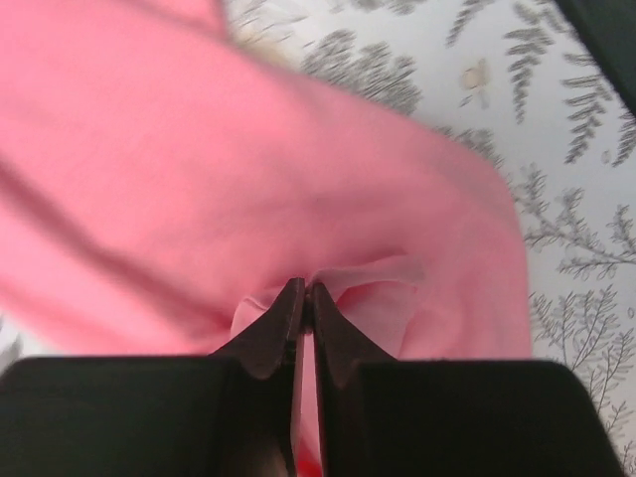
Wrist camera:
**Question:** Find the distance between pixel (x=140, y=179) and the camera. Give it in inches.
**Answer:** The depth is 6 inches.

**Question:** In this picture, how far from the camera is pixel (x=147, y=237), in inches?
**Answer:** Maybe 7 inches.

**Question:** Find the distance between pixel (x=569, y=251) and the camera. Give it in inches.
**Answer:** Roughly 7 inches from the viewpoint.

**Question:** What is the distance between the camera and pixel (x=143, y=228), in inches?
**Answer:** Its depth is about 7 inches.

